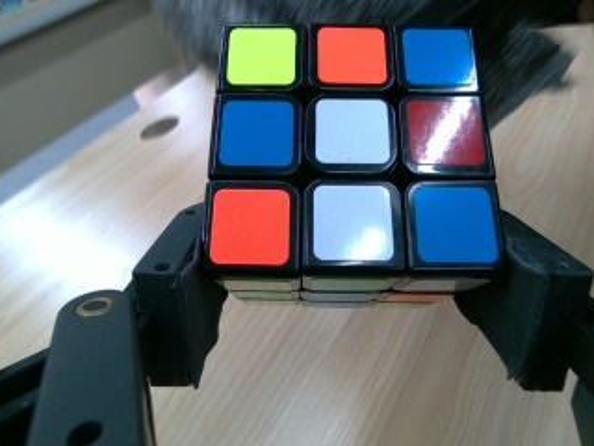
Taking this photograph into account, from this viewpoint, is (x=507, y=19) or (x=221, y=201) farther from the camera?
(x=507, y=19)

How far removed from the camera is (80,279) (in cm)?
30.1

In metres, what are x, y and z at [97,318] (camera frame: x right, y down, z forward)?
(-0.033, 0.016, 0.067)

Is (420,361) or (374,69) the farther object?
(420,361)

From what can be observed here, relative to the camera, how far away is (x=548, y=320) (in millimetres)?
71

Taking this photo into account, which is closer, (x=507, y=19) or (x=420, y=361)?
(x=507, y=19)

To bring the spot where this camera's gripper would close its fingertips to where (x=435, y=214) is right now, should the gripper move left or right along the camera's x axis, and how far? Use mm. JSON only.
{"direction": "right", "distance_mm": 17}

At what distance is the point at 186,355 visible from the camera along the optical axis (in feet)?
0.25

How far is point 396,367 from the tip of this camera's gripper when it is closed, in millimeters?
105

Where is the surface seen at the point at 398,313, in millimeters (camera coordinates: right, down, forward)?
(53, 47, 211)

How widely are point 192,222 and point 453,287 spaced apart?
60mm

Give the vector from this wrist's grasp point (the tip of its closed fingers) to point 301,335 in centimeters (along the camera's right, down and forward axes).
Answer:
(-0.8, 5.4, 10.3)

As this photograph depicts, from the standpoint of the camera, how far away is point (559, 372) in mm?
75

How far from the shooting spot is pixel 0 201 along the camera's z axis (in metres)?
1.39

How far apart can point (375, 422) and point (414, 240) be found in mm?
126

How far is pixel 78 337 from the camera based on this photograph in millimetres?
63

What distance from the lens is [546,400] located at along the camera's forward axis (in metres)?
0.16

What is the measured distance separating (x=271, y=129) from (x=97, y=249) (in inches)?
11.34

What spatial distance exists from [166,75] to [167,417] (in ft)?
6.14

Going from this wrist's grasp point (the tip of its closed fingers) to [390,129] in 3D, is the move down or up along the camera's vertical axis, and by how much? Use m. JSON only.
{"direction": "up", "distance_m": 0.026}

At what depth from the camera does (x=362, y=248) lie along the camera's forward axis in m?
0.08

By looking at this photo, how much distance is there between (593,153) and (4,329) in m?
0.42

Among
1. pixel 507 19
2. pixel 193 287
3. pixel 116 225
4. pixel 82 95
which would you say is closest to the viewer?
pixel 193 287

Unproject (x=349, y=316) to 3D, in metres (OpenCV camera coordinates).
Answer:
(0.028, 0.050, 0.217)

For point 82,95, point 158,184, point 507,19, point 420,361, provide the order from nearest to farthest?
point 507,19 → point 420,361 → point 158,184 → point 82,95

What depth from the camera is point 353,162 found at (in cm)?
8.5

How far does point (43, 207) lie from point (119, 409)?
1.407 ft
